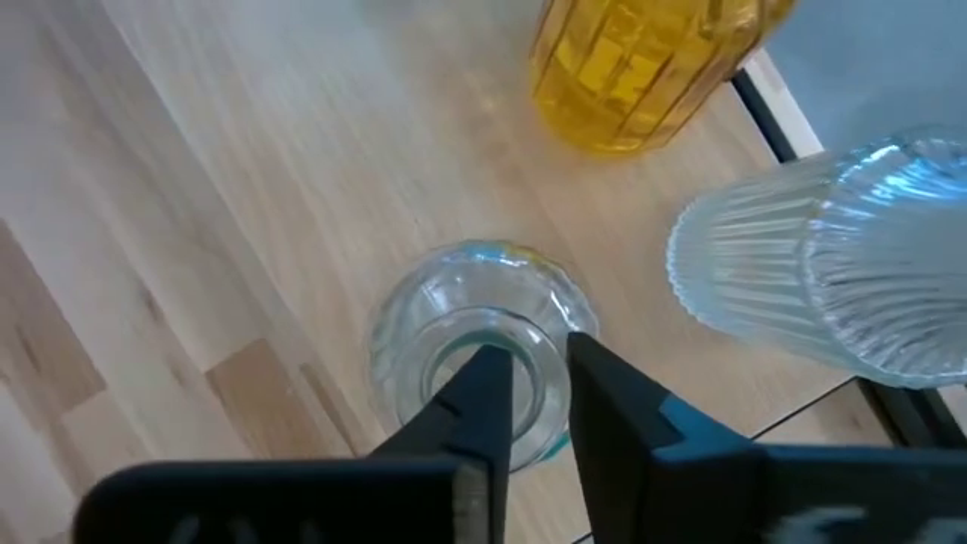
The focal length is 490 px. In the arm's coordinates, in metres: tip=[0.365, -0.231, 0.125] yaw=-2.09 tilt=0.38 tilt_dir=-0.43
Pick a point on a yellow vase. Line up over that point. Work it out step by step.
Yellow vase: pixel (632, 58)
Where the gripper would land: (539, 351)
Gap right in the picture: about 0.024 m
Gap up in the picture: about 0.071 m
Picture right, in the arm's axes = (cos(yaw), sin(yaw)) = (cos(-2.09), sin(-2.09)) = (-0.496, -0.868)
Picture up, in the arm's axes = (-sin(yaw), cos(yaw)) = (0.868, -0.496)
Move = gap right * picture right + gap up * picture up = 0.024 * (-0.496, -0.868) + 0.071 * (0.868, -0.496) = (0.050, -0.056) m
Target = tip + move = (0.365, -0.231) + (0.050, -0.056) = (0.415, -0.287) m
Length of the move = sqrt(0.050^2 + (-0.056)^2) = 0.075 m
Already lined up (within 0.02 m)? 0.075 >= 0.02, so no
